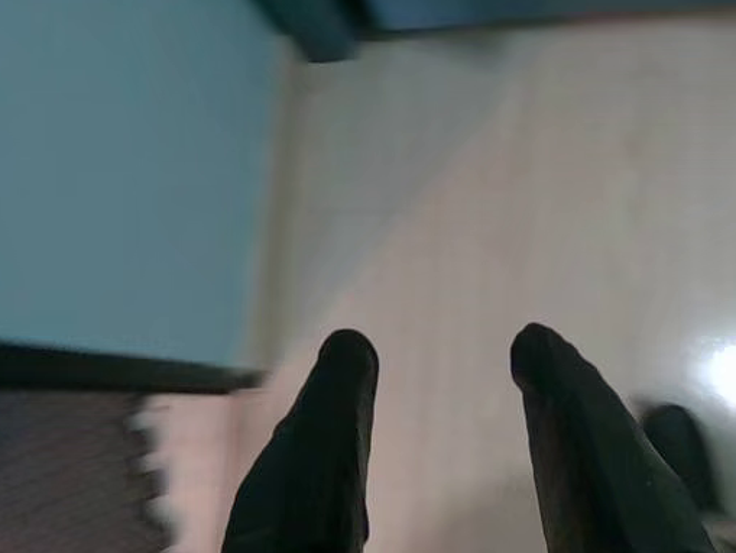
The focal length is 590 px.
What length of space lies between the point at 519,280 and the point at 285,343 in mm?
296

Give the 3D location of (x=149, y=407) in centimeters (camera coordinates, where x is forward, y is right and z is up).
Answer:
(79.1, -28.4, -17.0)

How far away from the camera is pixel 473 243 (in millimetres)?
696

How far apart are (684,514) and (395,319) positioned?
642 mm

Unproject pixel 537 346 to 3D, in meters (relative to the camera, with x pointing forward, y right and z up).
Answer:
(0.094, 0.027, -0.011)

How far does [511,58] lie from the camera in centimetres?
76.3

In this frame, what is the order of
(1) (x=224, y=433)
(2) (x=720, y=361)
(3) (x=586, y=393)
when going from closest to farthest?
(3) (x=586, y=393) < (2) (x=720, y=361) < (1) (x=224, y=433)

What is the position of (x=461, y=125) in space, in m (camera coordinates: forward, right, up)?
(0.757, 0.121, 0.195)

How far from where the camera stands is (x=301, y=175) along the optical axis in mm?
807

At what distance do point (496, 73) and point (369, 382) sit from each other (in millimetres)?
748

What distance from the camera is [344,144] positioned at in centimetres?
80.1

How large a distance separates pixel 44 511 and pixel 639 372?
0.83 metres

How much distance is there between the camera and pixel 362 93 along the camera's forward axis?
814mm

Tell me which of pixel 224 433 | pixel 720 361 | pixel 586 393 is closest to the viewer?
pixel 586 393

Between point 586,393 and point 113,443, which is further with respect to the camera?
point 113,443

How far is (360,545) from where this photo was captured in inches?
2.99

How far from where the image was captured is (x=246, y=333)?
0.72 metres

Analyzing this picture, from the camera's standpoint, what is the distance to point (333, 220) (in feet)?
2.54

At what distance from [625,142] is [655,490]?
685 millimetres

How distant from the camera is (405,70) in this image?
0.80 meters

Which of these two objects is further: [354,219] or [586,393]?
[354,219]

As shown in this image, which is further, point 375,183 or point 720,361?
point 375,183

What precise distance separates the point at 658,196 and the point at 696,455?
275 millimetres
